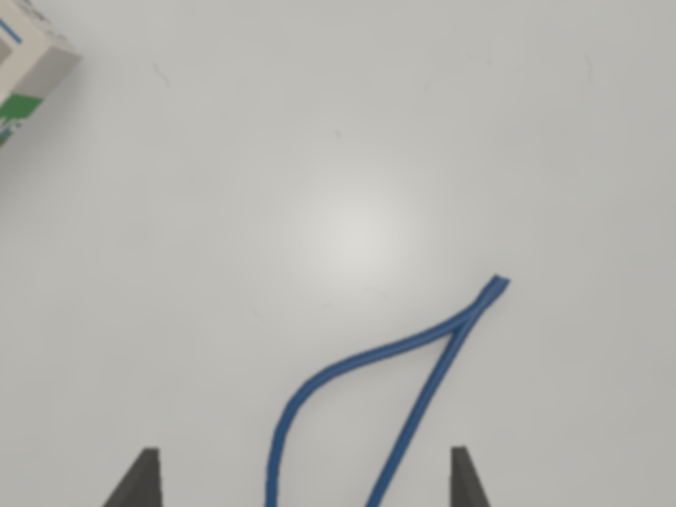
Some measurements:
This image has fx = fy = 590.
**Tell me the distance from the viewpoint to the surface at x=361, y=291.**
26.1 cm

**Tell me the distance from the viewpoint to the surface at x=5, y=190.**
25.8 cm

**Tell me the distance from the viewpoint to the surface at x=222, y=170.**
25.4 cm

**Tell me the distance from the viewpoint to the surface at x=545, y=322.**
26.2 cm

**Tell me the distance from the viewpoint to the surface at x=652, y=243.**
25.5 cm

